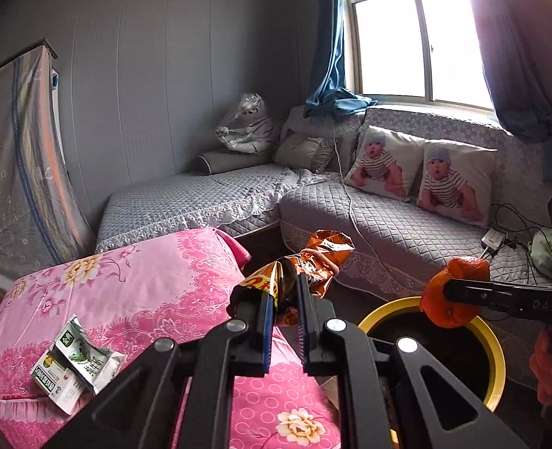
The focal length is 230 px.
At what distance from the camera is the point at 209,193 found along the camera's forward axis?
1279 mm

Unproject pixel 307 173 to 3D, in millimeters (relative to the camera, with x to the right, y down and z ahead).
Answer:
(192, -310, 1410)

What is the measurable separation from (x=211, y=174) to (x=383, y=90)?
160.1 cm

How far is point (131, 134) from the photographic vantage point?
1473mm

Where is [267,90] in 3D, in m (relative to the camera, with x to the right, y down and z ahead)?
(-0.090, -1.289, 1.998)

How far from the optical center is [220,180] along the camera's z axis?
152.7cm

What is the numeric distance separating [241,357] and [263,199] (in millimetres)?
1145

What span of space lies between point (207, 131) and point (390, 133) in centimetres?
145.3

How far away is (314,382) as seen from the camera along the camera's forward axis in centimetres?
27.6

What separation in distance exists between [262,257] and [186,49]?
1.760 meters

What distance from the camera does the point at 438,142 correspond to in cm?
90.8

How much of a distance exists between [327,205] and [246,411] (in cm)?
89.4

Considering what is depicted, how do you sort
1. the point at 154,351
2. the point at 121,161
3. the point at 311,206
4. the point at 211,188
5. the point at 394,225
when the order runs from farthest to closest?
the point at 121,161, the point at 211,188, the point at 311,206, the point at 394,225, the point at 154,351

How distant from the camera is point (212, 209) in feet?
3.484

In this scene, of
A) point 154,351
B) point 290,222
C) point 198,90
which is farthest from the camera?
point 198,90

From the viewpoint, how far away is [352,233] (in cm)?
84.9

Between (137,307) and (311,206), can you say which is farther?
(311,206)

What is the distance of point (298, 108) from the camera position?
190.6 cm

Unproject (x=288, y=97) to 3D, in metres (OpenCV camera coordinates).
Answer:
(0.120, -1.295, 2.150)

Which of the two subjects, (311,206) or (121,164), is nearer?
(311,206)

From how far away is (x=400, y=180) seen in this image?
103.5 cm

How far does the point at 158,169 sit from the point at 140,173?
0.528 ft

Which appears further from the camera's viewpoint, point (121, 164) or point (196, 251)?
point (121, 164)
